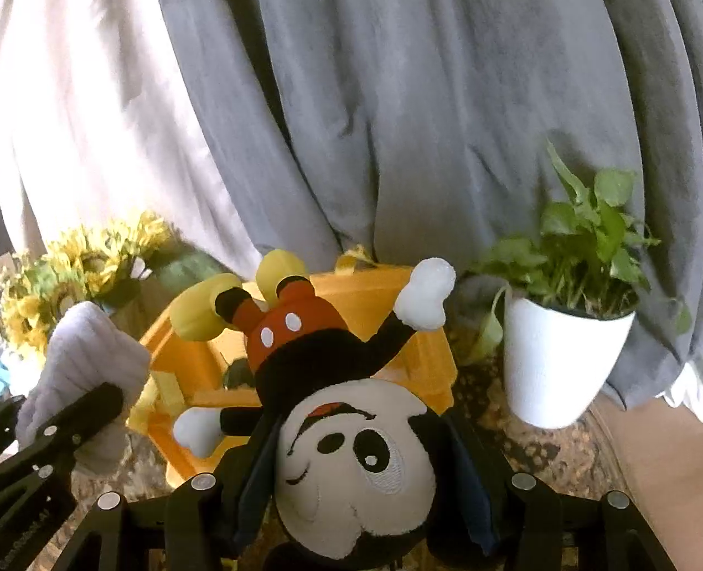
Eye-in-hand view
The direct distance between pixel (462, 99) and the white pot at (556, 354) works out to 11.9 inches.
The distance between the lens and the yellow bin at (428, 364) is 9.1 inches.
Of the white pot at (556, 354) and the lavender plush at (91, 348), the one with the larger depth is the white pot.
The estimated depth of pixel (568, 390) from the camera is 10.7 inches.
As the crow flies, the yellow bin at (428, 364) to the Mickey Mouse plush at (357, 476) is 6.3 inches.
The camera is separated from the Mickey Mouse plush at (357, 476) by 3.2 inches.
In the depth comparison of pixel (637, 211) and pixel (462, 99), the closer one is pixel (637, 211).
